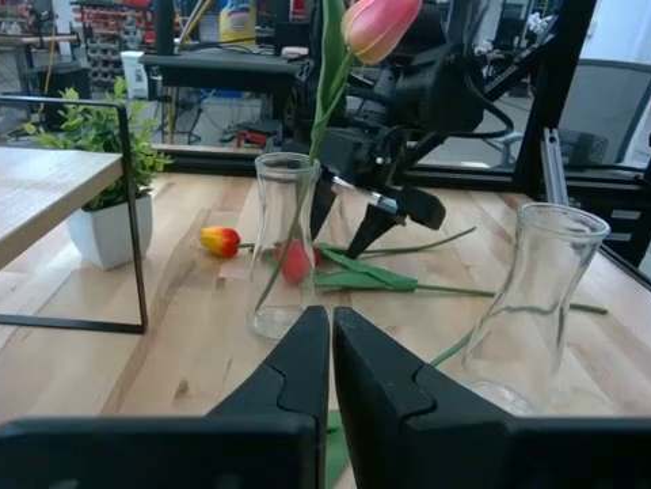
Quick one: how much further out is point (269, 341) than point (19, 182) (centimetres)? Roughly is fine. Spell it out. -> thirteen centimetres
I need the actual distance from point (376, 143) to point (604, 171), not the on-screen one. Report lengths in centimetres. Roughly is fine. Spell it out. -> sixty-one centimetres
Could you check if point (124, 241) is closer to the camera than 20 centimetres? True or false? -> false
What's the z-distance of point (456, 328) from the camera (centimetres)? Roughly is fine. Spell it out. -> forty centimetres
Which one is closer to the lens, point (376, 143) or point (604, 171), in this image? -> point (376, 143)
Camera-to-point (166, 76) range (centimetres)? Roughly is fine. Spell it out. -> one hundred four centimetres
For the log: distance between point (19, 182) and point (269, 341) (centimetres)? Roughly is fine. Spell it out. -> twenty-one centimetres
